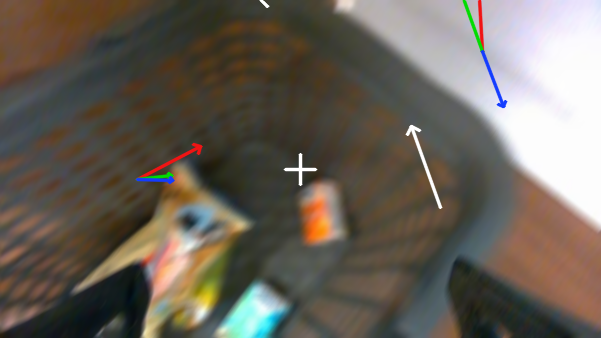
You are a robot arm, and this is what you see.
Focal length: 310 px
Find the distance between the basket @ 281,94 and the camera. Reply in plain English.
The depth is 15.3in.
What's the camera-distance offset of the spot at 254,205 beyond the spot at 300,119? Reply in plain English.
2.4in farther.
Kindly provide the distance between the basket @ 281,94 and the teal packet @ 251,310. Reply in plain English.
About 10.8in apart.
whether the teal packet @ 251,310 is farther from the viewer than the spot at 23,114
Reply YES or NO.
YES
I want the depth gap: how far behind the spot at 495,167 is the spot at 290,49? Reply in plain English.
Depth difference is 4.1in.
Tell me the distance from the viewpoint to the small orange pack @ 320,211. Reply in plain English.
The depth is 16.6in.
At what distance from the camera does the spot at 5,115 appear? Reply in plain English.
Looks like 8.0in.
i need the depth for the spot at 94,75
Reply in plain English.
Estimated at 9.0in.
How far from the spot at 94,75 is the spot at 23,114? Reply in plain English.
Roughly 2.1in.
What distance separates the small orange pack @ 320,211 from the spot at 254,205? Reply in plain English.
Best guess: 4.0in.
